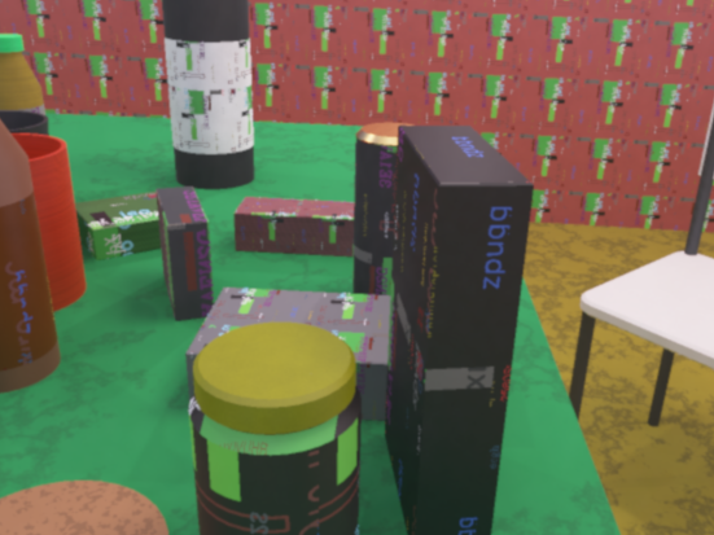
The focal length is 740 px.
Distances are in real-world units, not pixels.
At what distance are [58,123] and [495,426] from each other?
3.127 feet

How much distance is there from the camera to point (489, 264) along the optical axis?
0.272 metres

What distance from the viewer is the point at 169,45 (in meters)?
0.769

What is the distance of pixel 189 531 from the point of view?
1.126 ft

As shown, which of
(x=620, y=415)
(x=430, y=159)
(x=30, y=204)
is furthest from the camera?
(x=620, y=415)

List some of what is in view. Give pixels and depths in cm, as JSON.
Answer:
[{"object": "box", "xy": [185, 253], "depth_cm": 51.3}, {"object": "jar", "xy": [276, 455], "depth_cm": 26.0}]

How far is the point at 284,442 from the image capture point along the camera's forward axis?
0.261 m

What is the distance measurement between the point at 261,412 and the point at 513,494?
0.172 metres

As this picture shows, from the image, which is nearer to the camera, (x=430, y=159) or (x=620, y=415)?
(x=430, y=159)

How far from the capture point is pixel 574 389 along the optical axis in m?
1.470

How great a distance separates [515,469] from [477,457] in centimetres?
8.9

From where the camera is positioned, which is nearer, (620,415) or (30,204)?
(30,204)

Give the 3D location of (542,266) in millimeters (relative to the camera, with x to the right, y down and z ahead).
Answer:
(690, -5, 2708)

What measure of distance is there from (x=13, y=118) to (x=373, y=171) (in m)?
0.346

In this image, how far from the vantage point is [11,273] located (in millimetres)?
424

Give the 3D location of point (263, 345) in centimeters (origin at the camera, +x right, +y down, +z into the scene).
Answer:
(-3.6, 3.0, 29.0)

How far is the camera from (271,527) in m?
0.273

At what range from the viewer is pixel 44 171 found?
1.667 ft
